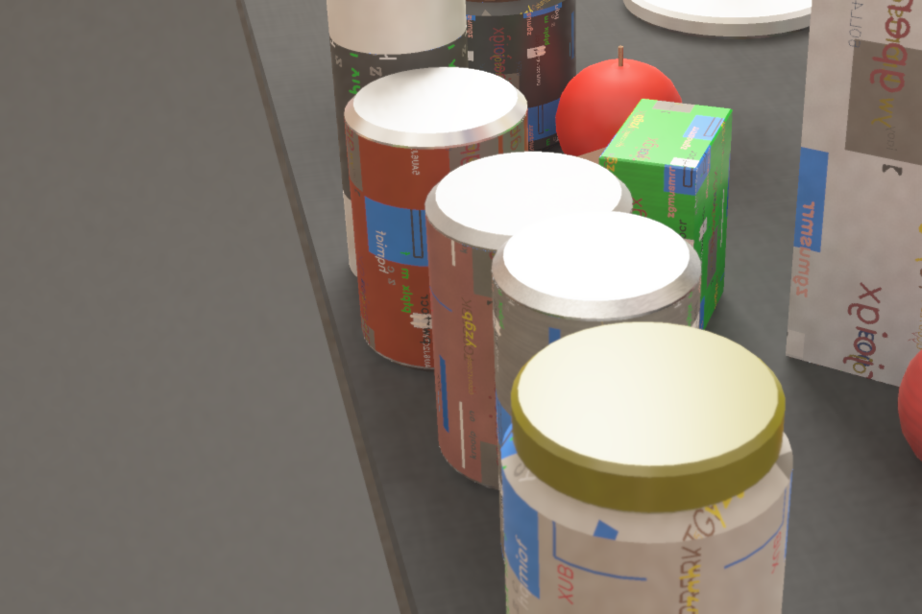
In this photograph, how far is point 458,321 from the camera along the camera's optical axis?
1.873 feet

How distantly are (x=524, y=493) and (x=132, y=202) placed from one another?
7.837 feet

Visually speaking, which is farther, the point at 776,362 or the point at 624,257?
the point at 776,362

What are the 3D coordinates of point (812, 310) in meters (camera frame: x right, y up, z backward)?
(0.144, -0.001, -0.658)

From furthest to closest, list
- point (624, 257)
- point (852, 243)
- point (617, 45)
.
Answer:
point (617, 45) → point (852, 243) → point (624, 257)

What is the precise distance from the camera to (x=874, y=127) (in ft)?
1.99

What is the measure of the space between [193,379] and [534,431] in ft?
6.16

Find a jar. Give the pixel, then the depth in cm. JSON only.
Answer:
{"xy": [645, 476], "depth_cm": 39.1}

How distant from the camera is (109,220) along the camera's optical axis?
2.67m

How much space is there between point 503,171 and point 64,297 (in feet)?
6.45

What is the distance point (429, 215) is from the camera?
0.57 metres

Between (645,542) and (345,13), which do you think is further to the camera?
(345,13)

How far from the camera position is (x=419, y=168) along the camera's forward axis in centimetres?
62.4

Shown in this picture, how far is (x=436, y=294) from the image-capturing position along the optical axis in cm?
57.9

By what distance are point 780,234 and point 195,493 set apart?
1364 mm

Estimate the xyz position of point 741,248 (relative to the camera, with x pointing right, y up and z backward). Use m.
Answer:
(0.132, 0.027, -0.758)

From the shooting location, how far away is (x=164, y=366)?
2275 mm

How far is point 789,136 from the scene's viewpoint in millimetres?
862
